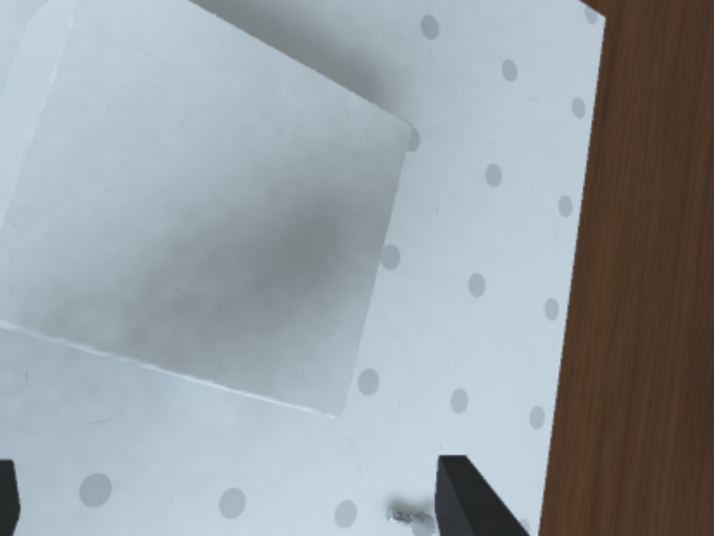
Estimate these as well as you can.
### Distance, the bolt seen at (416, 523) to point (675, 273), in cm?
approximately 174.6 cm

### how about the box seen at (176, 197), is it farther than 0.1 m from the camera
yes

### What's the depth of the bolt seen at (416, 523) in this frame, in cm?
approximately 36.7 cm

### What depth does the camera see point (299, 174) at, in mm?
approximately 249 mm

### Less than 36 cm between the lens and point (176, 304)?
yes

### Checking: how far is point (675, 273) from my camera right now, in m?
approximately 1.949 m

